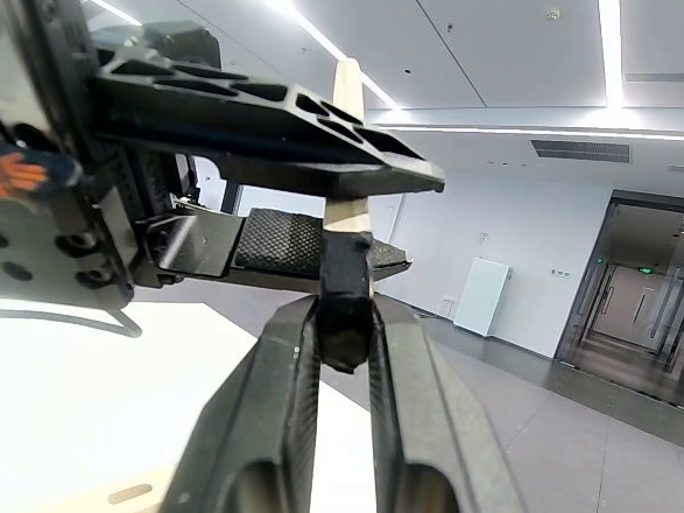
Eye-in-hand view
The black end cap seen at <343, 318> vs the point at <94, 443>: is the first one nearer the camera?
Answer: yes
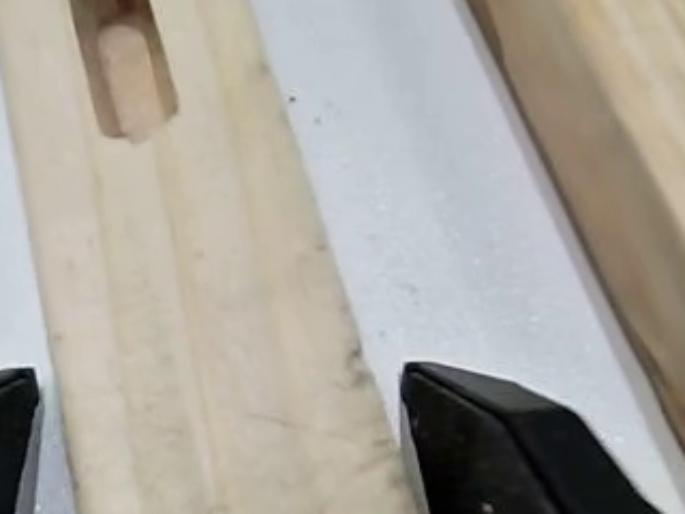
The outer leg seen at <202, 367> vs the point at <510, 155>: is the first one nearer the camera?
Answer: yes
